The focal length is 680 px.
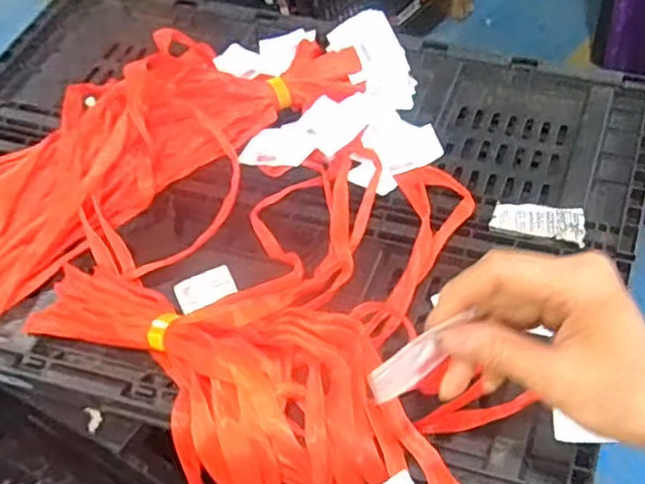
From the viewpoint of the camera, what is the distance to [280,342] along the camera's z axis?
46.7 cm

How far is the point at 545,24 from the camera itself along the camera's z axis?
1530 millimetres

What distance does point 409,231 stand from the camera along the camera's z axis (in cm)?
51.7

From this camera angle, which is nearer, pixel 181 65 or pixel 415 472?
pixel 415 472

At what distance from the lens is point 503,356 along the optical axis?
0.307 metres

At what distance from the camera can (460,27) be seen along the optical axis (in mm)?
1604

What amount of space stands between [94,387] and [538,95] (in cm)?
42.0

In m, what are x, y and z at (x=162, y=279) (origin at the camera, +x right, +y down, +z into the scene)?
(-0.112, 0.031, 0.550)

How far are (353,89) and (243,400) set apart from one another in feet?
0.976

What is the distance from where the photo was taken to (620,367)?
28.2cm

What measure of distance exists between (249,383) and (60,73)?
411mm

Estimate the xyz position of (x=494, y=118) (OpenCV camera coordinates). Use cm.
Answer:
(15.3, -10.8, 58.9)

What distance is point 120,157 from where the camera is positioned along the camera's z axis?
56.9 centimetres

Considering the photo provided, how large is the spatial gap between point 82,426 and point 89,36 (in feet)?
1.269

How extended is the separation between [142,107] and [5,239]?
0.146m

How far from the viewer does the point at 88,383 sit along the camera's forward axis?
50.2 centimetres

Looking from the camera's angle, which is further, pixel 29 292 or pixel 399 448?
pixel 29 292

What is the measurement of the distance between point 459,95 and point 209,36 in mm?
249

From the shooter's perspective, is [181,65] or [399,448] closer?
[399,448]

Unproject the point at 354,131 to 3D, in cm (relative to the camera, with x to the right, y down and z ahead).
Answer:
(3.1, -9.1, 58.7)

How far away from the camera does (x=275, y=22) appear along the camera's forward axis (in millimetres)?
699
